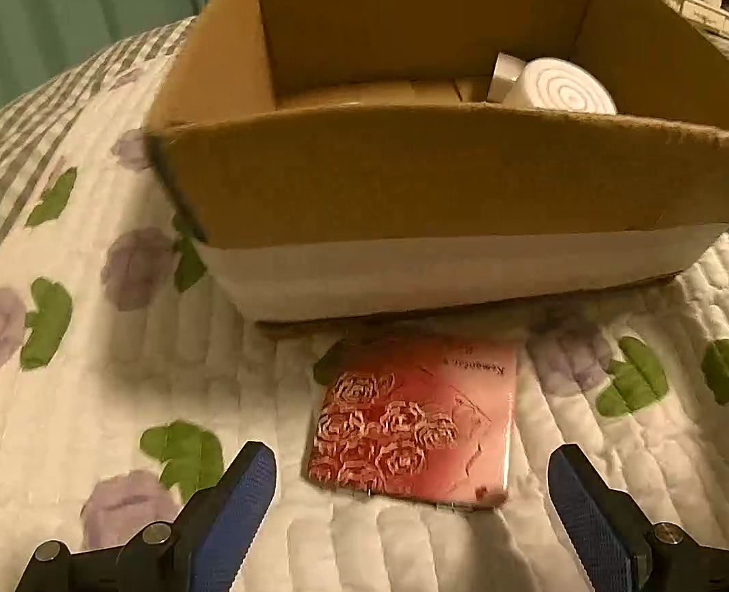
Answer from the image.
What's the camera depth reading for the red rose-patterned flat case at <416, 420>? Spell it out. Six inches
Work out whether the cardboard box at <460, 192> or the spot at <388, 483> is the more distant one. The spot at <388, 483>
distance the spot at <163, 350> and the red rose-patterned flat case at <416, 420>
Spell it out. Four inches
does the spot at <163, 350> exceed 4.7 inches in distance from the camera Yes
